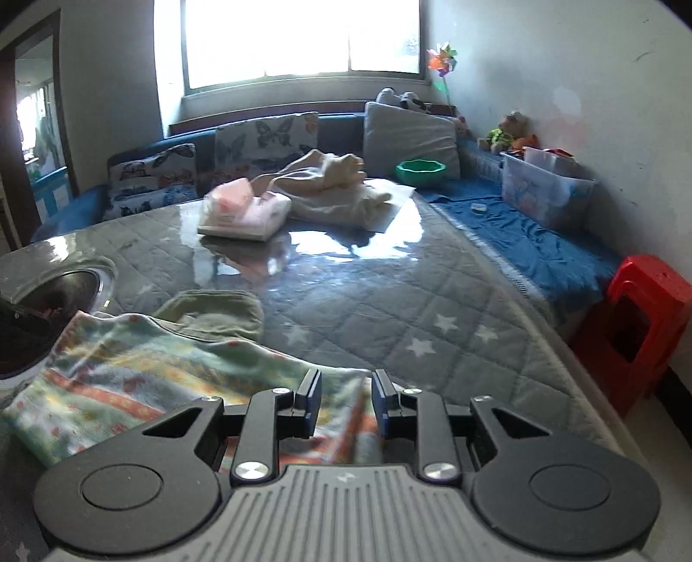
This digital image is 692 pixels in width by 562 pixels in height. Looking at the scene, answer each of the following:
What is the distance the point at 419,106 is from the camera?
5.973 feet

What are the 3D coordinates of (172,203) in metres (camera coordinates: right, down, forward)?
(-0.953, -0.529, 1.524)

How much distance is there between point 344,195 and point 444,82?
2256 mm

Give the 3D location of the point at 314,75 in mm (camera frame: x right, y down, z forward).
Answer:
(-269, -1892, 2218)

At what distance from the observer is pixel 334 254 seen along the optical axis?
381 mm

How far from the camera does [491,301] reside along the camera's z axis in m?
0.30

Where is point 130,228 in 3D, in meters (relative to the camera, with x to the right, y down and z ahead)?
(-0.416, -0.137, 0.508)

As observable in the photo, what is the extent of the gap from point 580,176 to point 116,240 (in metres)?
1.69

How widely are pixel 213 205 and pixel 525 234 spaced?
1.15m

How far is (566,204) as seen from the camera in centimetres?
107.7

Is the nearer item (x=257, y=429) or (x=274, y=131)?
(x=257, y=429)

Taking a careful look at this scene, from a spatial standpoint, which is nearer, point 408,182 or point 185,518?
point 185,518

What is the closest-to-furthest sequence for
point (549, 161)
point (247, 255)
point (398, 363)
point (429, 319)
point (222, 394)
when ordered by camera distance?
1. point (222, 394)
2. point (398, 363)
3. point (429, 319)
4. point (247, 255)
5. point (549, 161)

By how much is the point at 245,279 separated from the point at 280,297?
5.9 cm

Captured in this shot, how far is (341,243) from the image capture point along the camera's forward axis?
0.40 meters

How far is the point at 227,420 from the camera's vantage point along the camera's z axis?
8.4 centimetres

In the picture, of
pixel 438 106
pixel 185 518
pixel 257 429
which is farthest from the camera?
pixel 438 106

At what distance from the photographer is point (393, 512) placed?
0.142ft

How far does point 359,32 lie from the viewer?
2102 millimetres

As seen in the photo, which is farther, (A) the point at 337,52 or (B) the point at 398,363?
(A) the point at 337,52

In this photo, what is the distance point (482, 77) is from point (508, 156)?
902mm

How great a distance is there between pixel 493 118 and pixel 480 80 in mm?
325

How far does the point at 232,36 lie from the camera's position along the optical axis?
1.92 metres
